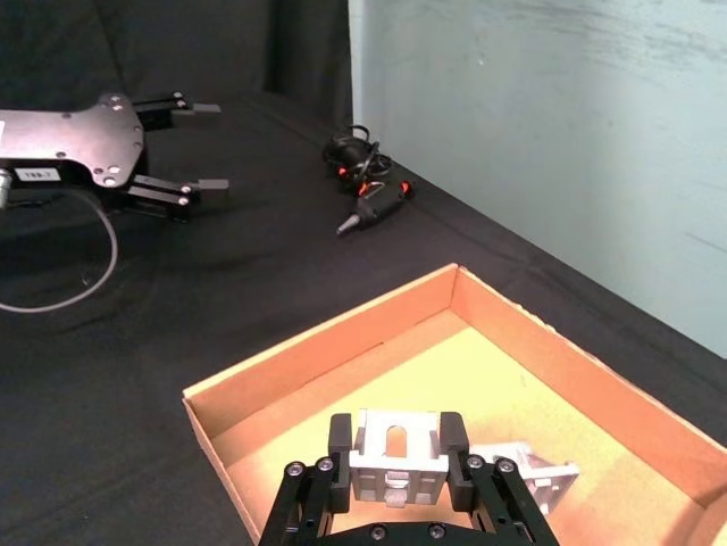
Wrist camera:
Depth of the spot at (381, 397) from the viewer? 27.8 centimeters
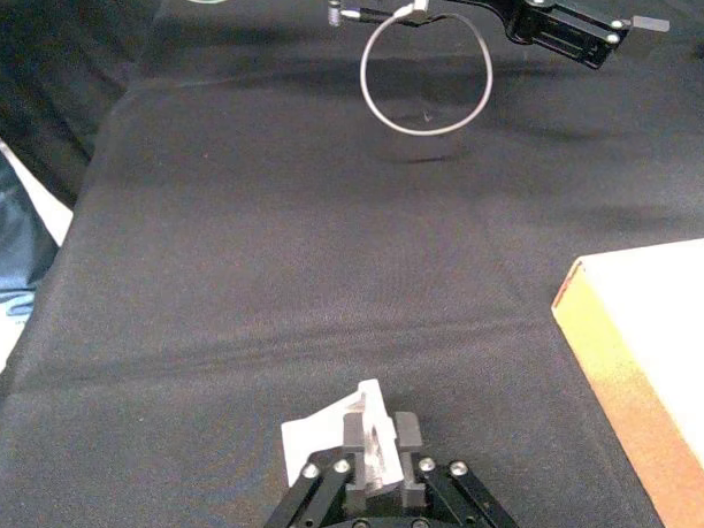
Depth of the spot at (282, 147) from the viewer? 32.3 centimeters
